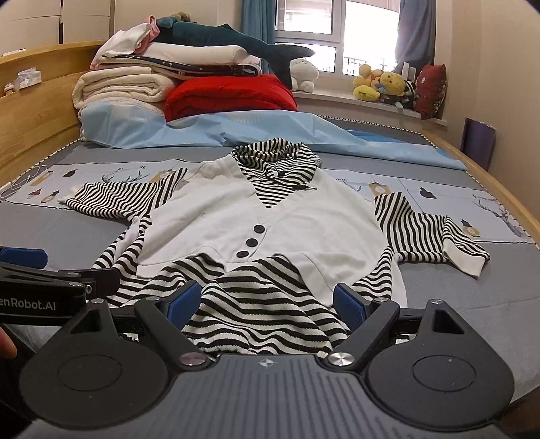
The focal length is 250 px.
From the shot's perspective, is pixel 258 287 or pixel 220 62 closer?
pixel 258 287

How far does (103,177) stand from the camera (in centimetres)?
69.6

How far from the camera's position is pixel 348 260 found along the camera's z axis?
15.15 inches

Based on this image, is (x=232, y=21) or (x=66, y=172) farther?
(x=232, y=21)

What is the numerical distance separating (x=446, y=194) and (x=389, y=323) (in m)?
0.798

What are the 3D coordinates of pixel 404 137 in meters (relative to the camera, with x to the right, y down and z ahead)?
(0.743, -0.494, 1.170)

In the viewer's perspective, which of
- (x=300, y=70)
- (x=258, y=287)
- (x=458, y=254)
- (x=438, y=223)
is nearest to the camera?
(x=258, y=287)

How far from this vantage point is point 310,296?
0.322m

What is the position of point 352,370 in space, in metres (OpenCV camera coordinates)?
(0.021, 0.036, 0.054)

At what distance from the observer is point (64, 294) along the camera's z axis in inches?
4.03

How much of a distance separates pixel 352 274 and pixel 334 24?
7.643 feet

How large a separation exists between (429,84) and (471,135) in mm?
408

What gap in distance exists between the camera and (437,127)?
1.237m

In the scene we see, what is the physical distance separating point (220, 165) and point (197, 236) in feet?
0.937

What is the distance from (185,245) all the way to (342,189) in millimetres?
379

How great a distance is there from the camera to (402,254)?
398mm

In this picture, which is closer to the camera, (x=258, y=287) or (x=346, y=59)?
(x=258, y=287)

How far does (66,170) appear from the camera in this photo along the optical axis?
764 mm

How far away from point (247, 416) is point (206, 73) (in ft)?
3.916

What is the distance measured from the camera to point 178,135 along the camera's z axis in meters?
0.951

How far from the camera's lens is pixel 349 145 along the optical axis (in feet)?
2.804

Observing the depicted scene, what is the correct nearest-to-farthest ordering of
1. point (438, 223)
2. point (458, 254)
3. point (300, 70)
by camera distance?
point (458, 254)
point (438, 223)
point (300, 70)

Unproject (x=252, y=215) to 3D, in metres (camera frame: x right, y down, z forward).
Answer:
(-0.030, -0.025, 0.498)
